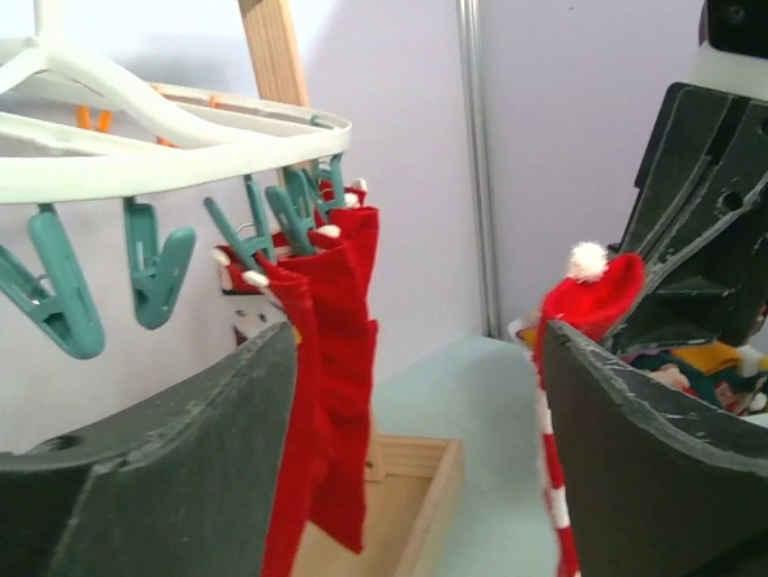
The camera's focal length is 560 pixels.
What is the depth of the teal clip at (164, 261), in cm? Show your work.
Real size ≈ 2.6 cm
Opposite edges: (130, 264), (191, 259)
Size in pixels = sqrt((191 - 130)^2 + (264 - 259)^2) = 61 px
Distance from the camera = focal length * real size / size in pixels = 560 * 2.6 / 61 = 23.9 cm
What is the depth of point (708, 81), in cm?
24.4
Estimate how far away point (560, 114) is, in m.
0.921
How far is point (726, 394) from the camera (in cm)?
65.7
